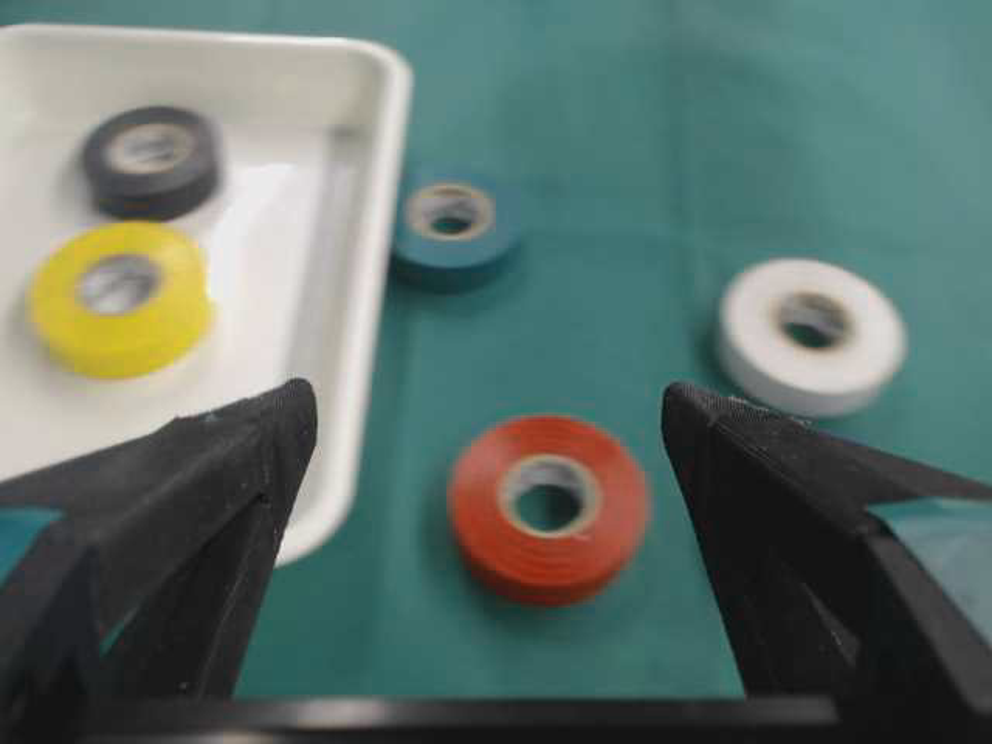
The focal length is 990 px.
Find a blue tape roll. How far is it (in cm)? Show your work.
Position in the image: (456, 220)
Edges: (398, 224), (517, 240)
Span in the image = sqrt((517 - 398)^2 + (240 - 224)^2) = 120 px
True span ≈ 5.6 cm
Distance = focal length * true span / span in the image = 990 * 5.6 / 120 = 46.2 cm
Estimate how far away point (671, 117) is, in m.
0.540
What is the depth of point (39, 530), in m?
0.096
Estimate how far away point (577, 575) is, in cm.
35.3
